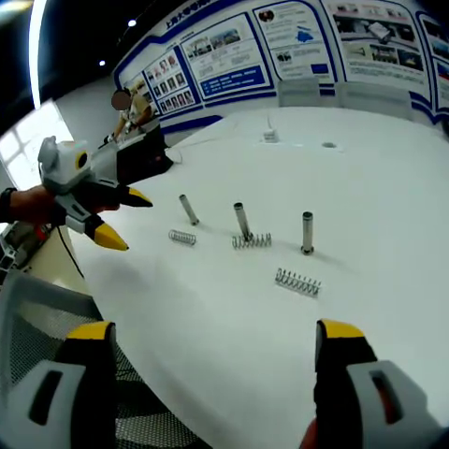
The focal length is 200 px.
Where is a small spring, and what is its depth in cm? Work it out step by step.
Position in the image: (260, 240)
Edge pixels: (232, 242), (271, 239)
Size in the image = √((271 - 232)² + (242 - 239)²) = 39 px
Actual size ≈ 5.4 cm
Distance from the camera = focal length × actual size / size in the image = 200 × 5.4 / 39 = 27.7 cm
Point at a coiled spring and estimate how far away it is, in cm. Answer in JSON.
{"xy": [286, 280], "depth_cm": 20.3}
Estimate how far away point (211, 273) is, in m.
0.25
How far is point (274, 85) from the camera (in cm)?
172.2
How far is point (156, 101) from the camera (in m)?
3.01
